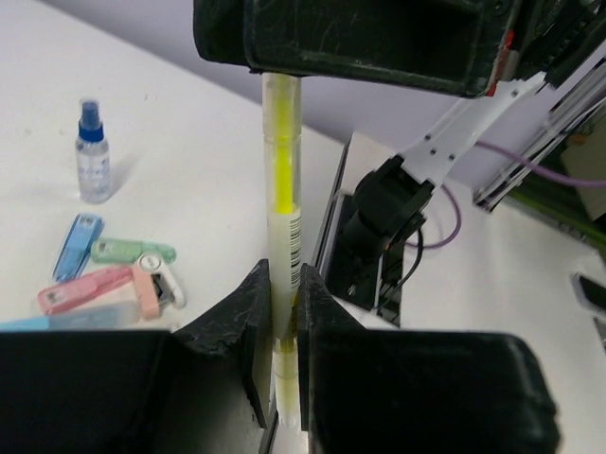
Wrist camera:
Q: From where this photo was taken, how far away is the spot at (568, 118)? Round it. Tell me briefly.
A: Maybe 60 centimeters.
Q: From where this photo was taken, how far away is the spot at (549, 43)? Round it. Tell me briefly.
A: Maybe 22 centimeters.
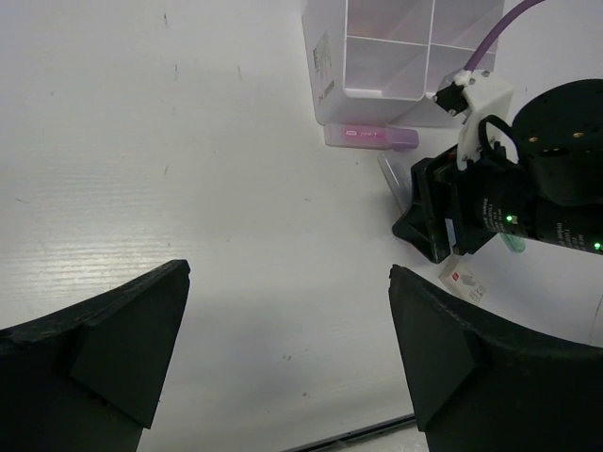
Q: From where this photo was taken, how far away is the spot at (18, 389)? Round it. Tell me briefly.
A: Maybe 6 centimeters.
Q: From where this photo was taken, how far away is the spot at (14, 73)? Round it. Tell me briefly.
A: Maybe 31 centimeters.
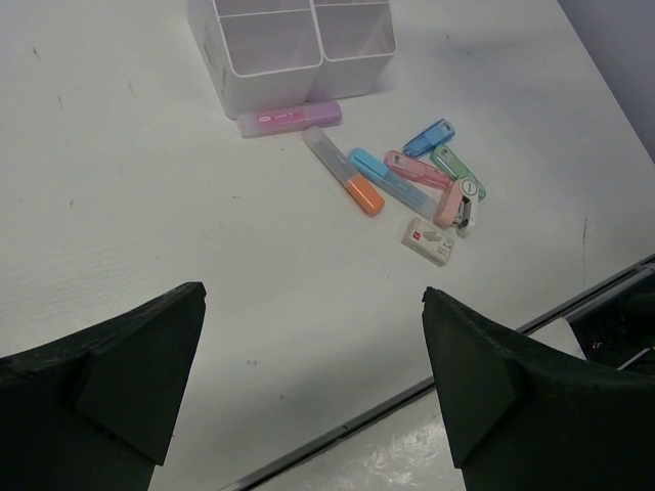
Q: From where this photo was taken, how far away is the spot at (454, 442)? Round it. Tell me briefly.
A: Maybe 11 centimeters.
Q: From where this photo was taken, how far away is the spot at (494, 47)? Round it. Tell me briefly.
A: Maybe 60 centimeters.
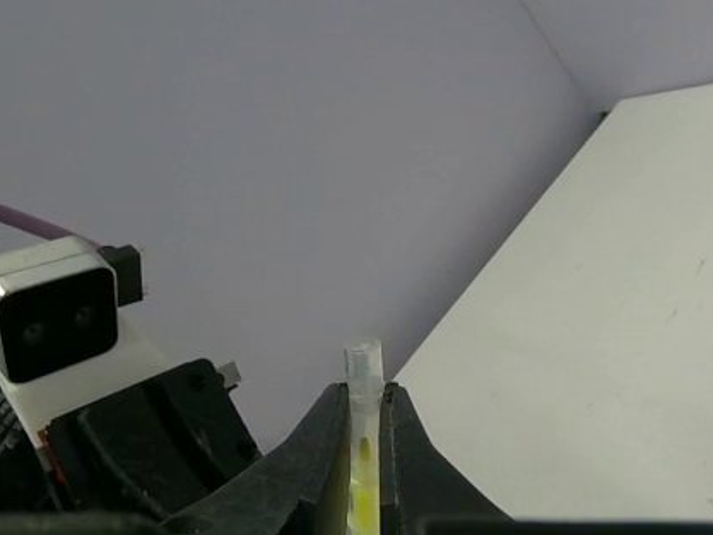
Q: From where this photo was taken, how far away is the spot at (474, 248)? Round it. Tell me briefly.
A: Maybe 89 centimeters.
Q: From where this photo was taken, how far away is the spot at (154, 144)? Round it. Tell me briefly.
A: Maybe 72 centimeters.
